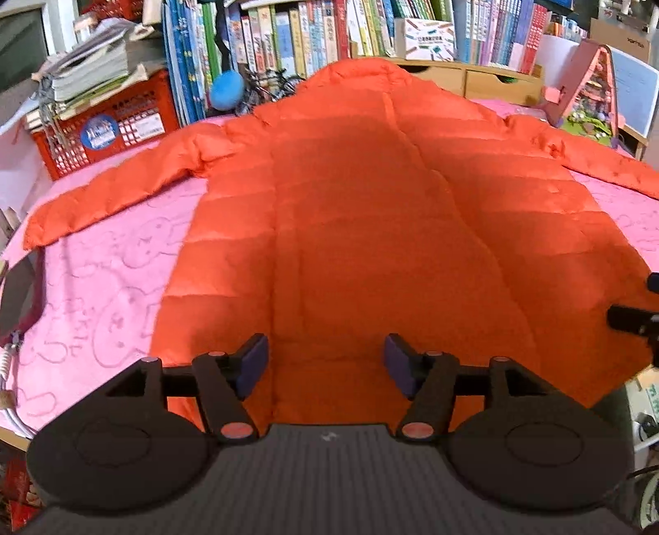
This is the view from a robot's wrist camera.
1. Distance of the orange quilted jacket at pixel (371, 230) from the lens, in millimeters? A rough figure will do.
232
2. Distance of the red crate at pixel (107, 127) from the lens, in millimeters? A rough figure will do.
468
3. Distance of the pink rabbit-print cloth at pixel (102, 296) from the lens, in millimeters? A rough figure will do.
225
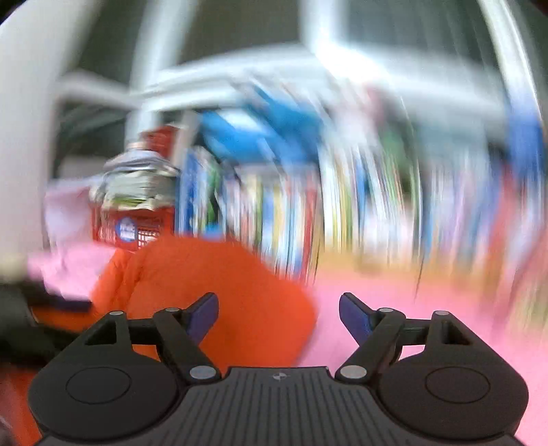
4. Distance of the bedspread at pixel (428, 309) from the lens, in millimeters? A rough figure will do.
396
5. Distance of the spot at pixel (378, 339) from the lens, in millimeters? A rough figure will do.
72
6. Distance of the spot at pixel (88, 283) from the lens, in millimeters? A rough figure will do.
393
